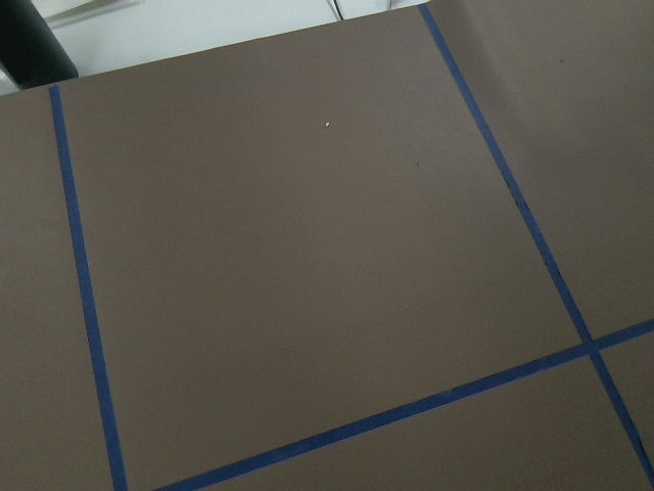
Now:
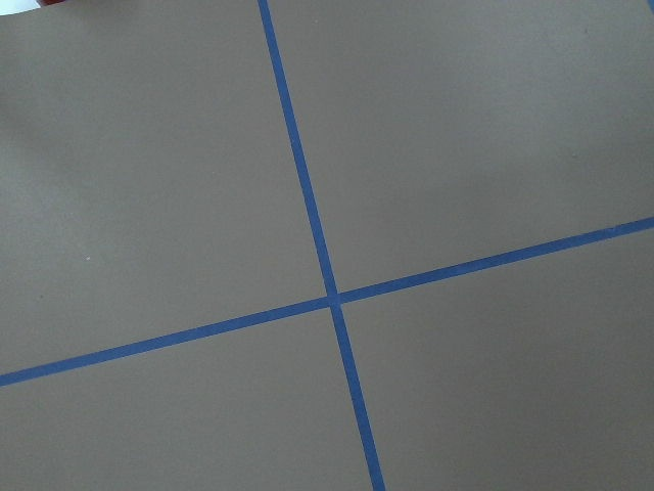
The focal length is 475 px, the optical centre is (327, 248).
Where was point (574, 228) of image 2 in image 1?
[406, 395]
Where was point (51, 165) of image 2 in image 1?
out of view
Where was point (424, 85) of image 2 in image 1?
[244, 229]
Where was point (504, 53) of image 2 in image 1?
[332, 190]
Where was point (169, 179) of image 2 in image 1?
out of view
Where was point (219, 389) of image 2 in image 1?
out of view
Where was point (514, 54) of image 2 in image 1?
[342, 191]
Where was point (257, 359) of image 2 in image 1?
out of view
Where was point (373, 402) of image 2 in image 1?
out of view
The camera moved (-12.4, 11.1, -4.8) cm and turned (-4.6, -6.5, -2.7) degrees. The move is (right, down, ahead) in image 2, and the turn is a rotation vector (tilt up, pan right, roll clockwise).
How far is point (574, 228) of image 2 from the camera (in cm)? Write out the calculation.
Match in image 1: (406, 395)
Lens distortion: small
Corrected for the turn = (406, 395) rotated by (4.6, 6.5, 2.7) degrees = (454, 362)
Disparity in y = 362 − 228 = 134 px
Pixels from centre = 362 − 248 = 114 px
Depth = (focal length × move down − pixels from centre × move ahead) ÷ disparity = (475 × 11.1 − 114 × (-4.8)) ÷ 134 = (5272.5 − (-547.2)) ÷ 134 = 5819.7 ÷ 134 = 43.4 cm
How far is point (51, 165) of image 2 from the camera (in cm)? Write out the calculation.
Match in image 1: out of view, so can't triangulate
Estimated depth ≈ 48.0 cm
